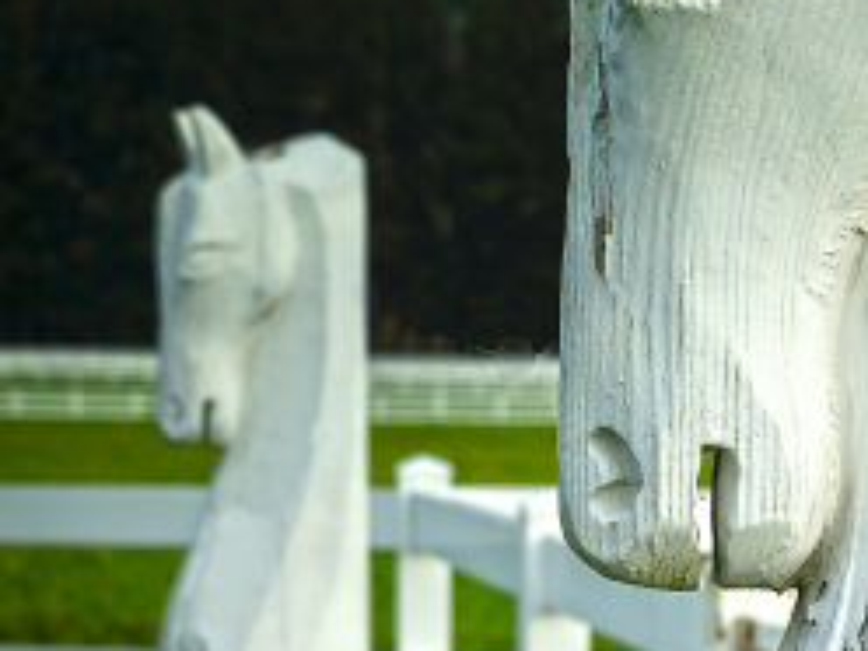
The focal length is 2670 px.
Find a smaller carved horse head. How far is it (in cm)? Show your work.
Location: (215, 278)
Endpoints: (201, 442), (225, 127)
Size in the image = sqrt((225 - 201)**2 + (442 - 127)**2) = 316 px
True size ~ 49.4 cm
Distance = focal length * true size / size in the image = 2670 * 49.4 / 316 = 417.4 cm
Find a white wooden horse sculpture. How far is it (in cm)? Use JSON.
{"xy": [264, 533], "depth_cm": 409.1}
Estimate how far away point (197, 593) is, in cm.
403.3
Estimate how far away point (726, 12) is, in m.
1.89
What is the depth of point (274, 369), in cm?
416.8
